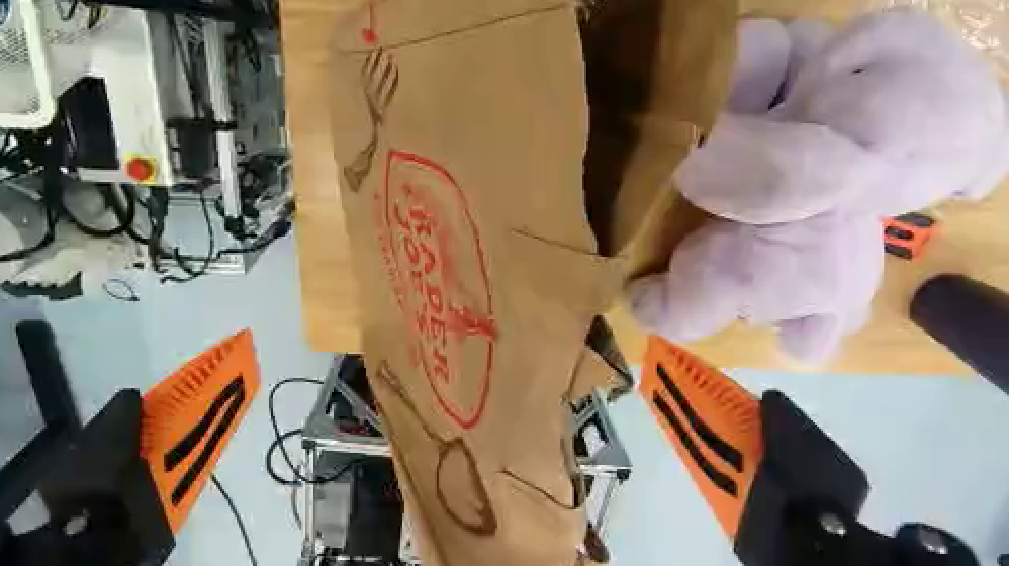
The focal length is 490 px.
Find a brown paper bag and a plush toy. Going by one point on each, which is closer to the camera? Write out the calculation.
Brown paper bag: pixel (526, 81), depth ≈ 16.1 cm
Plush toy: pixel (872, 120), depth ≈ 28.1 cm
Depths: 16.1 < 28.1
Closer to the camera: brown paper bag
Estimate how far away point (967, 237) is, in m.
0.485
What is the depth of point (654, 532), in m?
1.657
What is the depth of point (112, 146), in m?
0.659
